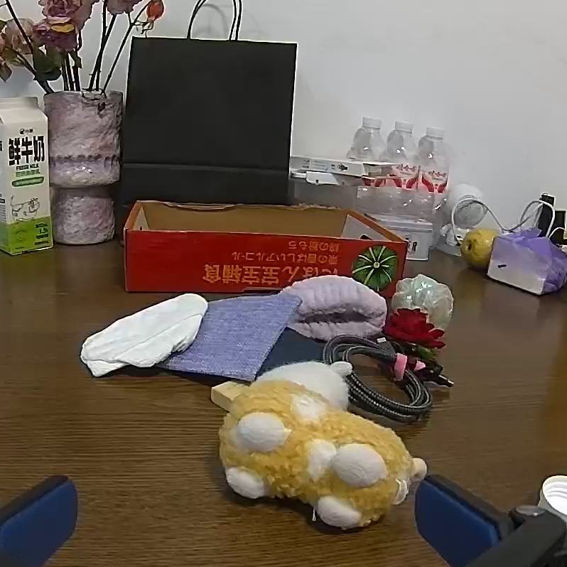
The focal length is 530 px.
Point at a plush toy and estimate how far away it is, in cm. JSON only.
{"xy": [290, 438], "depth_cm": 25.8}
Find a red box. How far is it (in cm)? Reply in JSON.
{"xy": [176, 246], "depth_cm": 56.7}
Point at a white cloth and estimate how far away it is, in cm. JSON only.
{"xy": [164, 329], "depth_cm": 42.1}
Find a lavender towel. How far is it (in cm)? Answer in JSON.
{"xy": [239, 332], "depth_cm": 41.3}
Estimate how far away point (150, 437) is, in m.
0.334
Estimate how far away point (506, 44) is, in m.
0.819
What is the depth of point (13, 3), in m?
0.710
